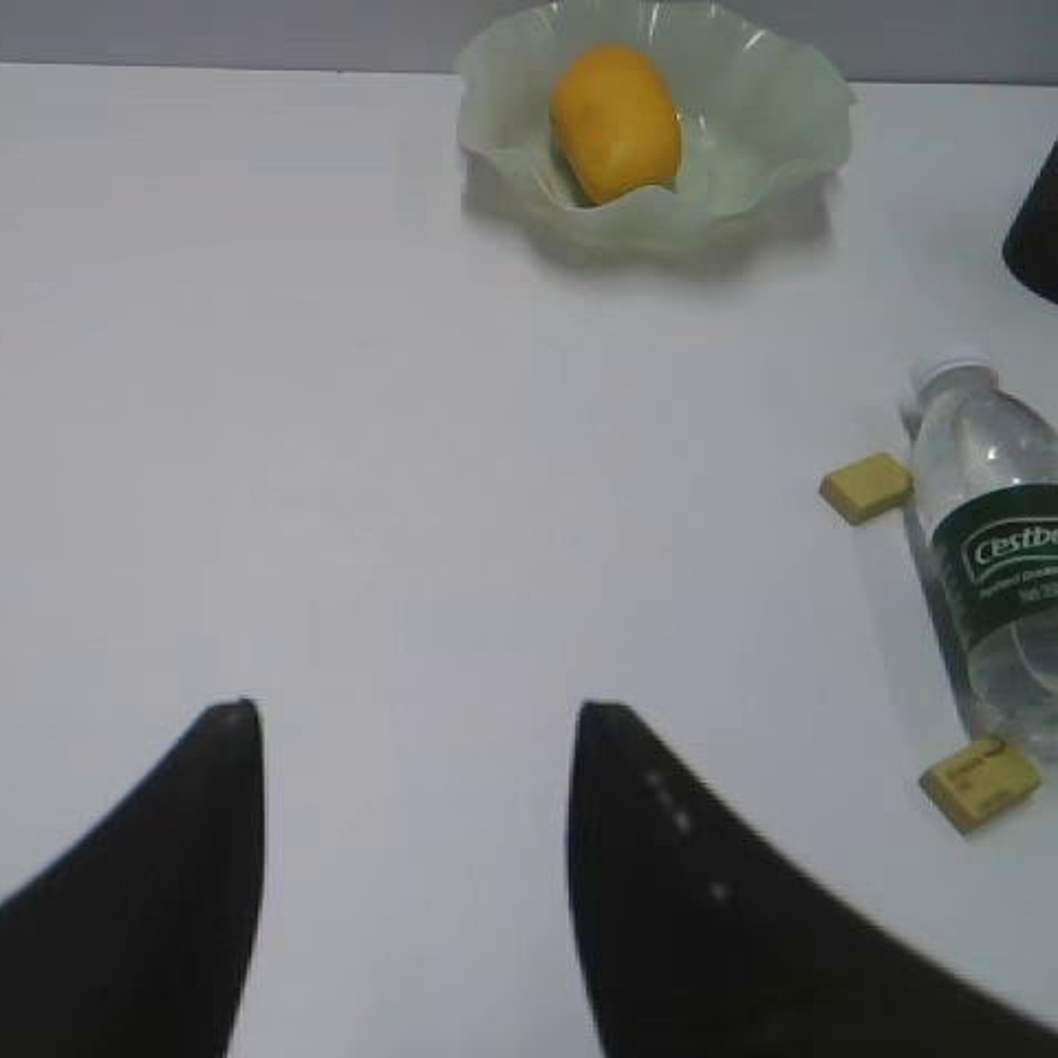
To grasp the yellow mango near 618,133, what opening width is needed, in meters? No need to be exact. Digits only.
0.06
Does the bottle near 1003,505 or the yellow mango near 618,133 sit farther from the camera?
yellow mango
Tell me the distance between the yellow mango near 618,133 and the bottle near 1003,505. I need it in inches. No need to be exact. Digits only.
11
